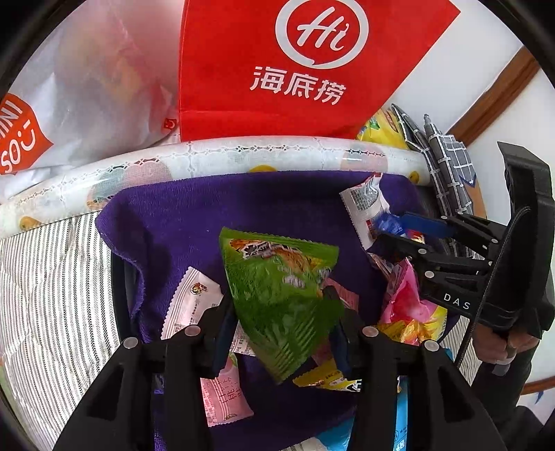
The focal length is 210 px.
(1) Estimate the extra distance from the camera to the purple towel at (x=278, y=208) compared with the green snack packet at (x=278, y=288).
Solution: 112 mm
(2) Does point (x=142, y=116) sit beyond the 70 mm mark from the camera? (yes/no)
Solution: yes
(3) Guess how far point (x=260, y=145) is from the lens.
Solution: 175 mm
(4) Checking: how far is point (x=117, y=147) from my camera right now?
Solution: 140 mm
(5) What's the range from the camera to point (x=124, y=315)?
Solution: 102 mm
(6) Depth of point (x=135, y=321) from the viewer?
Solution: 111 mm
